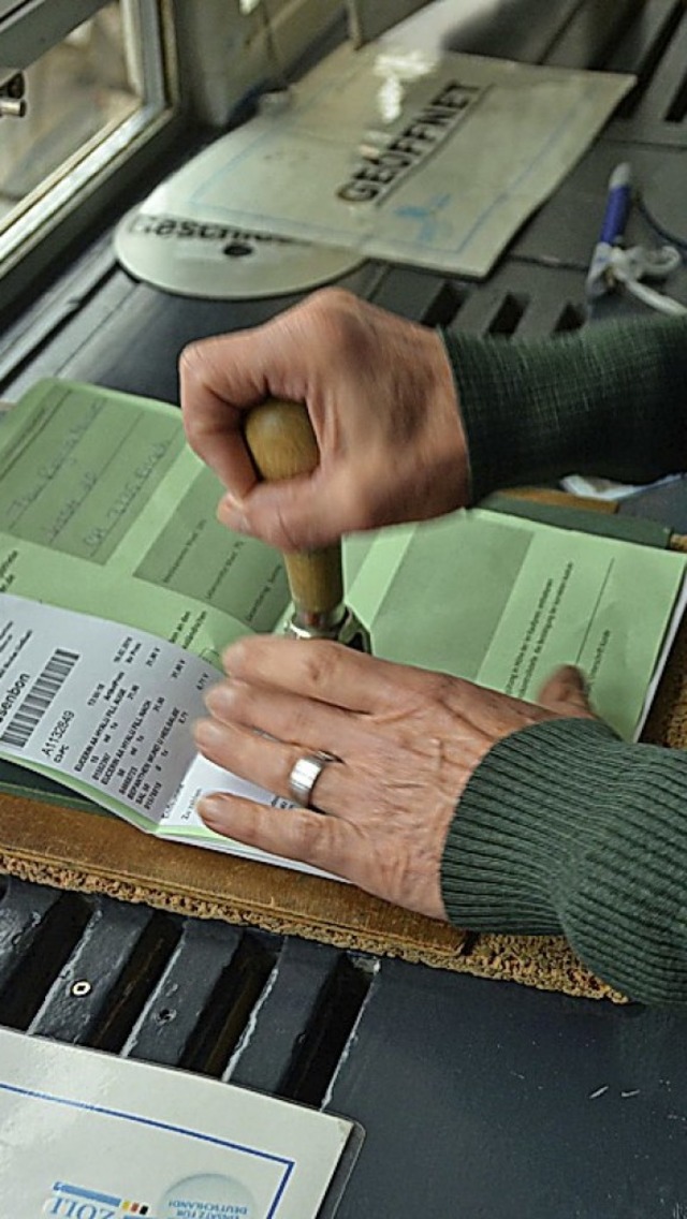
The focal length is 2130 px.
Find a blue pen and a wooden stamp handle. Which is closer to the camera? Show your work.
Blue pen: at (610, 230), depth ~ 127.4 cm
Wooden stamp handle: at (288, 459), depth ~ 88.2 cm
Compare the depths: 88.2 < 127.4
Closer to the camera: wooden stamp handle
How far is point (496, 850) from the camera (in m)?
0.863
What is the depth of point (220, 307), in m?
1.247
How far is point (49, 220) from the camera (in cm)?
129.2
